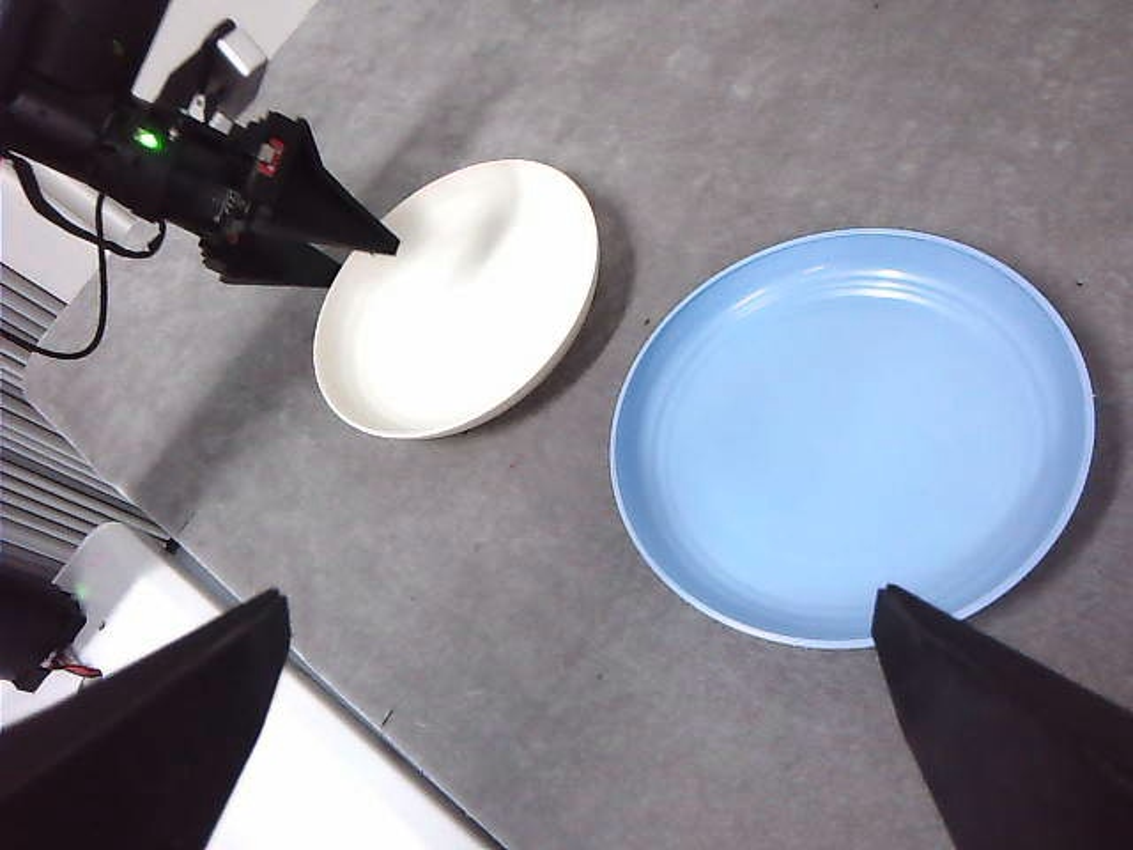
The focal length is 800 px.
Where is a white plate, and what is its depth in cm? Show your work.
Position in the image: (443, 332)
Edges: (342, 419), (577, 185)
Apparent size = √((577 - 342)² + (419 - 185)²) = 332 px
Actual size ≈ 19.5 cm
Depth = focal length × actual size / apparent size = 800 × 19.5 / 332 = 47.0 cm
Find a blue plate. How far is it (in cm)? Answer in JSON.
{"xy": [859, 415], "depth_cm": 36.0}
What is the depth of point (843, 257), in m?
0.386
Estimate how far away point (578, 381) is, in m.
0.442
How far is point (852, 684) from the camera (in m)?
0.318
